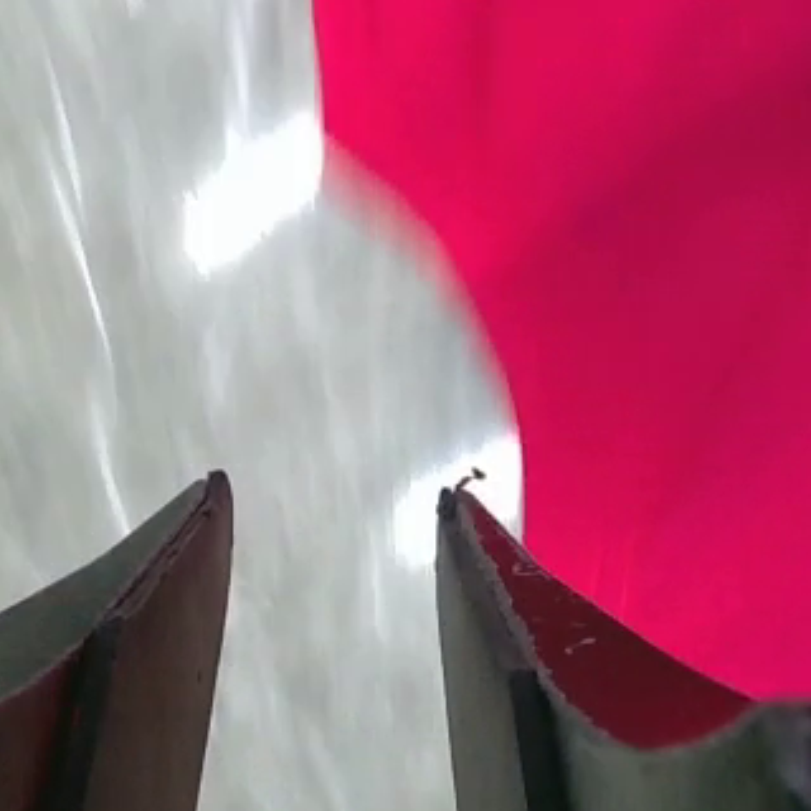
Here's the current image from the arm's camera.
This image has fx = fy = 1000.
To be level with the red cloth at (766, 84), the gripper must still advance 103 mm.
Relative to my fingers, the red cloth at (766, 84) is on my right.
